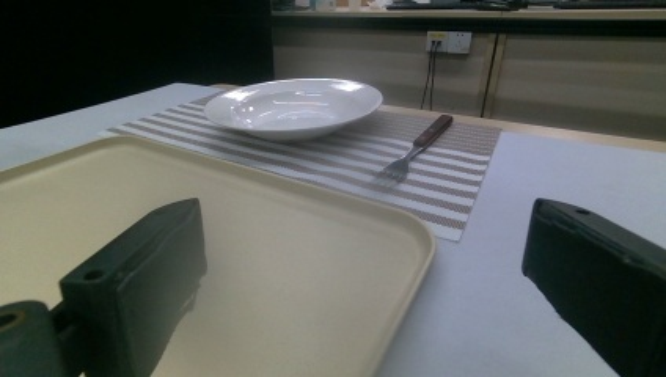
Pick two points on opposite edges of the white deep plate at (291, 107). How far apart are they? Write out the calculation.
Real size ≈ 19.5 cm
Edges: (204, 109), (374, 109)
Size in the image = 374 - 204 = 170 px
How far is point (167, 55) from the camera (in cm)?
96.7
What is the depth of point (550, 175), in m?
0.30
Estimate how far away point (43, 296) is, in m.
0.19
